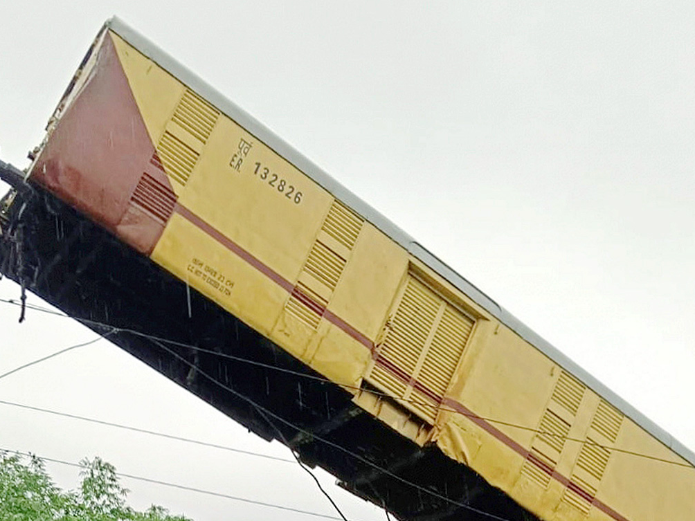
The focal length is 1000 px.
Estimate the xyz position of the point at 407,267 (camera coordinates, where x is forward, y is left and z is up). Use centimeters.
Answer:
(814, -49, -6)

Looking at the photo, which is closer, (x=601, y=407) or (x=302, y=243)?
(x=302, y=243)

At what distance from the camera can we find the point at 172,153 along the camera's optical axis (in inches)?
291

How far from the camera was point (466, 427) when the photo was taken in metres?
8.28

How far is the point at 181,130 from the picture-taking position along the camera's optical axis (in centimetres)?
744

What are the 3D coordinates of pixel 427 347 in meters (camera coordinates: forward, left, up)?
(8.27, -0.66, -0.72)

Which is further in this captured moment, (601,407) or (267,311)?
(601,407)

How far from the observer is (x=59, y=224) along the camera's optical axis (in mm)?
7577

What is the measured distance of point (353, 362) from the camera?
25.8ft

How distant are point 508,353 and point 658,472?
2.10m

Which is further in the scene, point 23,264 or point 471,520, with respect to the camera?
point 471,520

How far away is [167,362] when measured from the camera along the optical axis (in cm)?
914

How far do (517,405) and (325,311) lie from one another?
1.98 meters

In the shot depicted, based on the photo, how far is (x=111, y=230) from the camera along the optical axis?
7.24 m

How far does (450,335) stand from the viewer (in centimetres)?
839

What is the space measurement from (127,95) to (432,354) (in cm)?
320

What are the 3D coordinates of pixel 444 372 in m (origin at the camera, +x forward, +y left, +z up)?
(8.34, -0.81, -0.93)

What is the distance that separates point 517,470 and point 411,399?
1.23m

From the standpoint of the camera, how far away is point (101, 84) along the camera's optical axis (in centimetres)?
716

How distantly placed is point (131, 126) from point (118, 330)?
207 cm

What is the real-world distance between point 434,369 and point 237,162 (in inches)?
93.3
